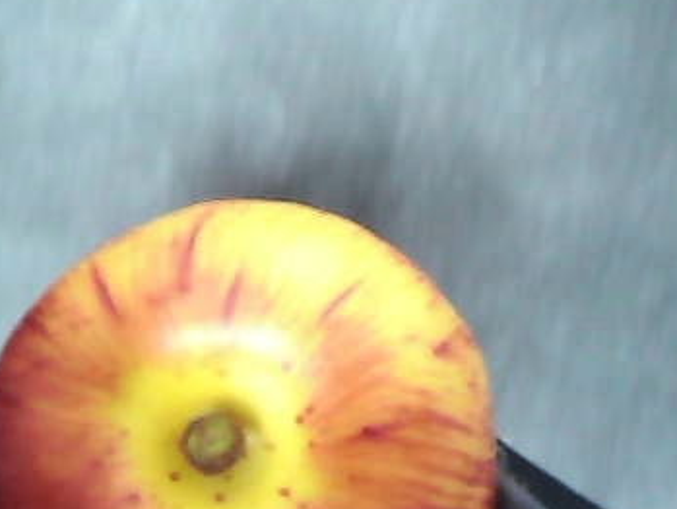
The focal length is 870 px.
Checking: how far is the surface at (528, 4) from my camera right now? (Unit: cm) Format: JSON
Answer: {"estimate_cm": 17.4}
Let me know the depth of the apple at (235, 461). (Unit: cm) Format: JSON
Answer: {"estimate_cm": 9.6}
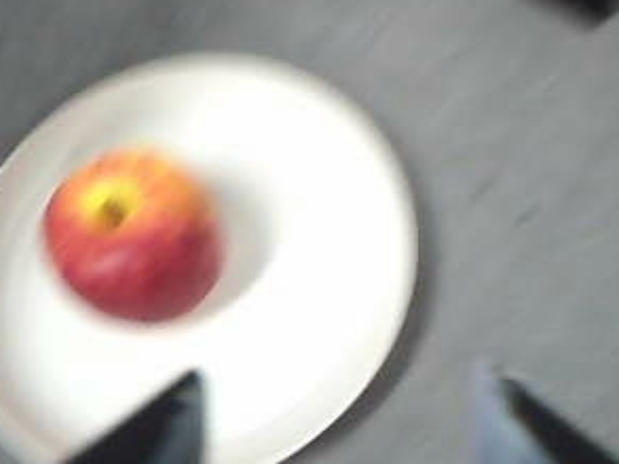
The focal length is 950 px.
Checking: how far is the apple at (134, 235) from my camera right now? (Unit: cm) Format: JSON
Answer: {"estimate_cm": 38.3}
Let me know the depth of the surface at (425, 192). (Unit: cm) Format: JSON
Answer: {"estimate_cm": 45.5}
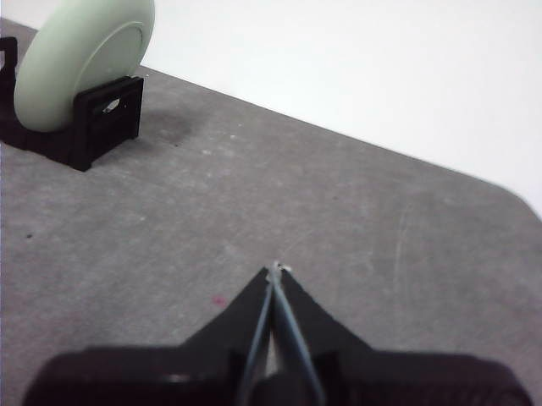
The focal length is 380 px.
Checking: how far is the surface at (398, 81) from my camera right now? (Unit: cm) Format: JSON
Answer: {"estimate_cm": 68.8}
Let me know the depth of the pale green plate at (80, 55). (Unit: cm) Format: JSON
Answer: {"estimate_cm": 33.8}
